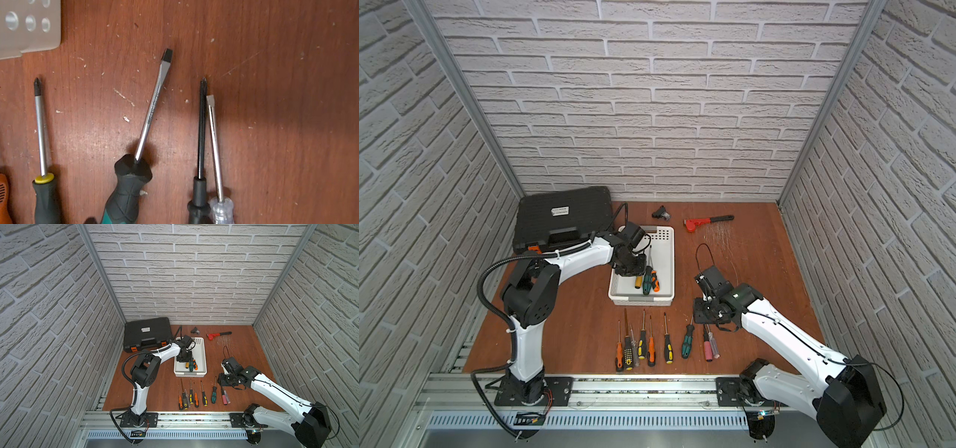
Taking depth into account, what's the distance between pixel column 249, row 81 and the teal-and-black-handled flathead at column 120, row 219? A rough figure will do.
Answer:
12cm
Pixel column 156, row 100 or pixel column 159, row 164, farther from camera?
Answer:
pixel column 159, row 164
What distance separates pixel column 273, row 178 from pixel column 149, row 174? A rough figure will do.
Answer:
8cm
